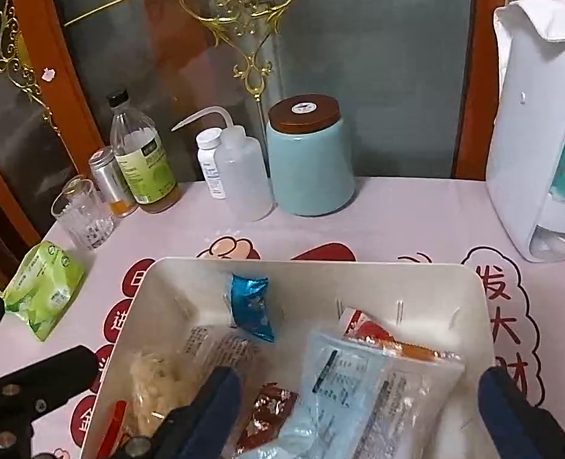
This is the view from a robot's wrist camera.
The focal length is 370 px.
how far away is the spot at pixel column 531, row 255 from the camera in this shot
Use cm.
34.8

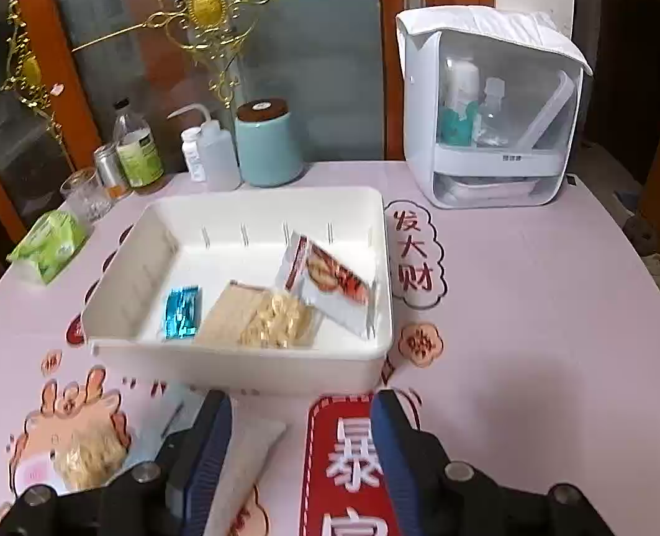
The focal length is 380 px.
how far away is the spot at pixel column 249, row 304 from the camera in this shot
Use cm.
42.0

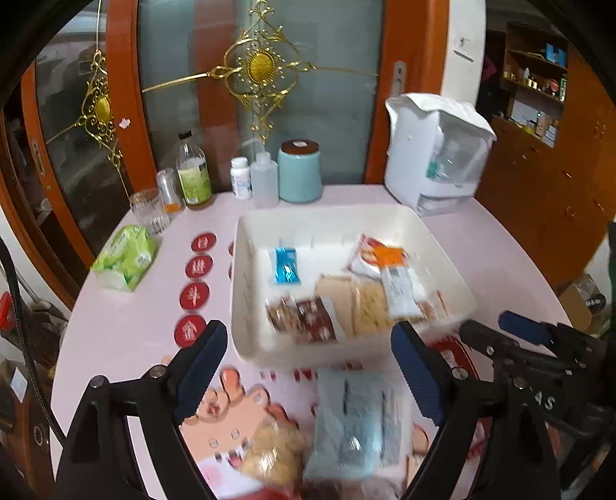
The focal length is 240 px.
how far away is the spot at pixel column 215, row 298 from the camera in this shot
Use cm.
35.3

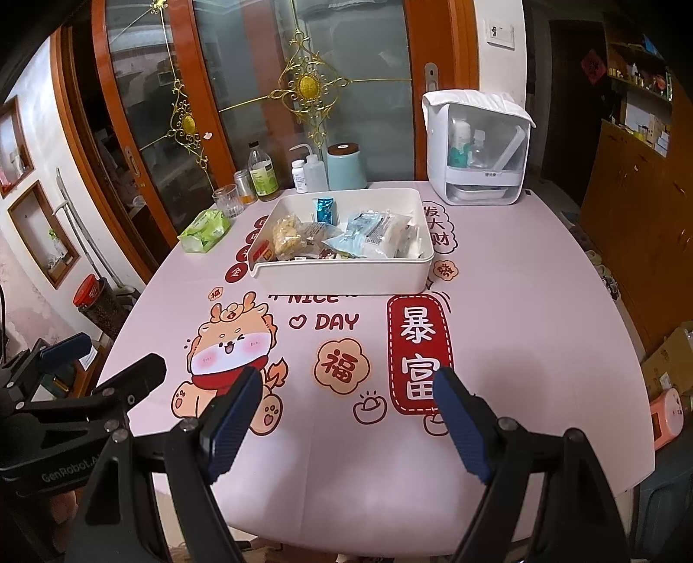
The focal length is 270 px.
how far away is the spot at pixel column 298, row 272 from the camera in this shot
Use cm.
41.4

